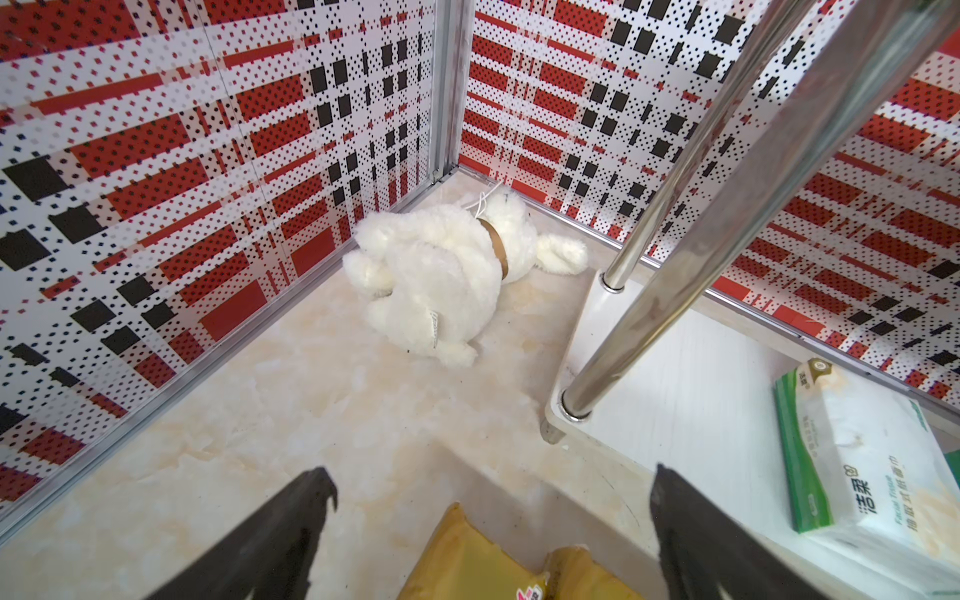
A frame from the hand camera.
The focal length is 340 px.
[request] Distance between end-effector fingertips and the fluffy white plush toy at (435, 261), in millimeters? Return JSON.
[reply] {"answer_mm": 223}
